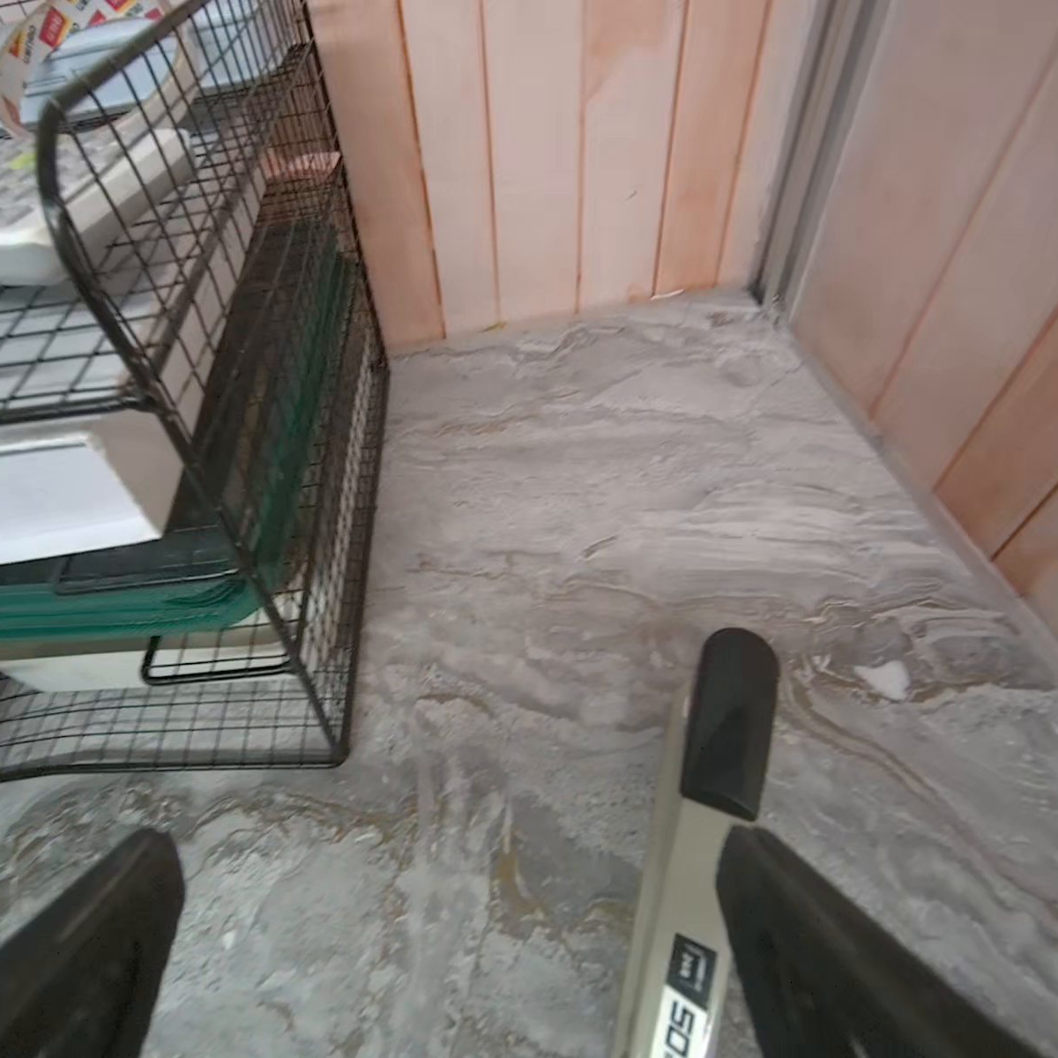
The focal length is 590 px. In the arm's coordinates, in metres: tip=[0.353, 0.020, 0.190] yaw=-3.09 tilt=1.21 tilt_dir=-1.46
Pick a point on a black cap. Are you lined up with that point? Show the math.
Black cap: at (733, 720)
Spot straight below the gripper: (531, 998)
Offset right in the picture: about 0.083 m
Offset up in the picture: about 0.068 m
Picture right, in the arm's axes = (cos(yaw), sin(yaw)) = (cos(-3.09), sin(-3.09)) = (-0.999, -0.052)
Picture up, in the arm's axes = (-sin(yaw), cos(yaw)) = (0.052, -0.999)
Move = offset right * picture right + offset up * picture up = 0.083 * (-0.999, -0.052) + 0.068 * (0.052, -0.999) = (-0.079, -0.072) m
Target = tip + move = (0.353, 0.020) + (-0.079, -0.072) = (0.274, -0.052) m
Distance to move = sqrt((-0.079)^2 + (-0.072)^2) = 0.107 m
Lined up (within 0.02 m)? 0.107 >= 0.02, so no
